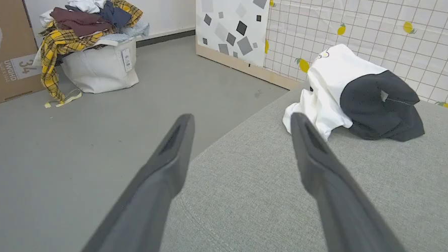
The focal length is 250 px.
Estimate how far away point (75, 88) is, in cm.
124.6
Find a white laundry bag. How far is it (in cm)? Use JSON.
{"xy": [98, 69], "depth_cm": 114.0}
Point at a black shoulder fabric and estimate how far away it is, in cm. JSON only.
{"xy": [384, 119], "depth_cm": 35.3}
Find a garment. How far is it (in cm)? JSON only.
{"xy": [346, 101], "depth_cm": 35.1}
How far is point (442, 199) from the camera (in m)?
0.274
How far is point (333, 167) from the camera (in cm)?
7.6
